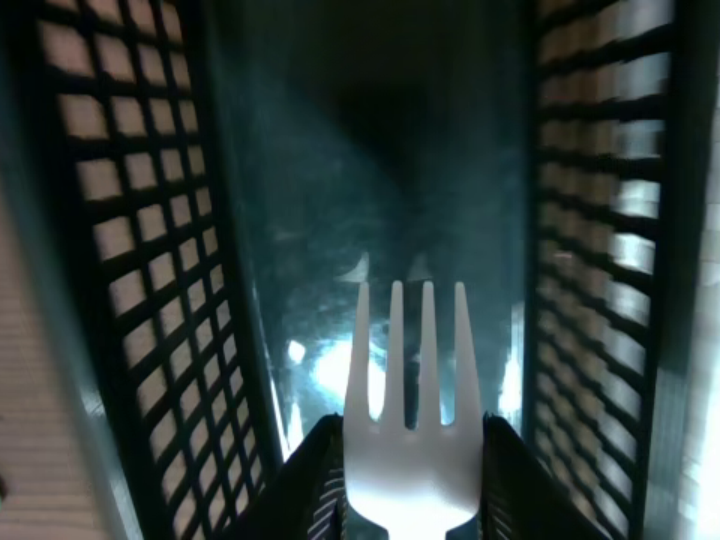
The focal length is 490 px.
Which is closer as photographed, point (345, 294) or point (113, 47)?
point (113, 47)

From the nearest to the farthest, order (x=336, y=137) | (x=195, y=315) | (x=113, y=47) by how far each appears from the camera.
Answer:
(x=113, y=47) < (x=195, y=315) < (x=336, y=137)

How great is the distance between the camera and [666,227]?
0.092m

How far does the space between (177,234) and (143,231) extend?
15 millimetres

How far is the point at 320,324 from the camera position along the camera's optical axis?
0.181 metres

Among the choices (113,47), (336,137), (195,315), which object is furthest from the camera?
(336,137)

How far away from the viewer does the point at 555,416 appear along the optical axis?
0.508 feet

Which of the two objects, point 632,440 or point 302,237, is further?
point 302,237

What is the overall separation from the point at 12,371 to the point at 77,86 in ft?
0.481

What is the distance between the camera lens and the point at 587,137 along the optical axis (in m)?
0.119

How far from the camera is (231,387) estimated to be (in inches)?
6.28

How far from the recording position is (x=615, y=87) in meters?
0.104

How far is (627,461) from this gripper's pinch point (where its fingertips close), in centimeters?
6.3

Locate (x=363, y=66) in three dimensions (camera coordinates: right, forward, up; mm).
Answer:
(1, 155, 64)

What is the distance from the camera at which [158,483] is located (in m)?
0.119

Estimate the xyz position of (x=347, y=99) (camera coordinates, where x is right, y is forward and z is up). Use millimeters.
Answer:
(-4, 158, 55)

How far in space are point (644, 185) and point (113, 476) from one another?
12.9 centimetres

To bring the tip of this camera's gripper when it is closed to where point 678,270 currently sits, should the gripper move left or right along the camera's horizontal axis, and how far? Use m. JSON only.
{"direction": "right", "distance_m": 0.055}

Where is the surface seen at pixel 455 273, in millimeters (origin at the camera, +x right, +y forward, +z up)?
(35, 174, -1)

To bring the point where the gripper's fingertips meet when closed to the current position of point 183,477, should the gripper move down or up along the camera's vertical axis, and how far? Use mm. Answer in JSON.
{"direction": "down", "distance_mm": 20}

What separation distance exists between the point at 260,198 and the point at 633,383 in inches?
4.93

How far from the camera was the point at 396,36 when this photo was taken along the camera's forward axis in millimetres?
152

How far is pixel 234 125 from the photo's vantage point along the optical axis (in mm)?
161

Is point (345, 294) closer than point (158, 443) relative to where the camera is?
No

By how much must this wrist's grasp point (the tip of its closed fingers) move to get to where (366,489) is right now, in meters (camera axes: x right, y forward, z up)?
(-0.007, 0.001, -0.009)

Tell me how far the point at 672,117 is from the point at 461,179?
0.082m

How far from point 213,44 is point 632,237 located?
0.133 metres
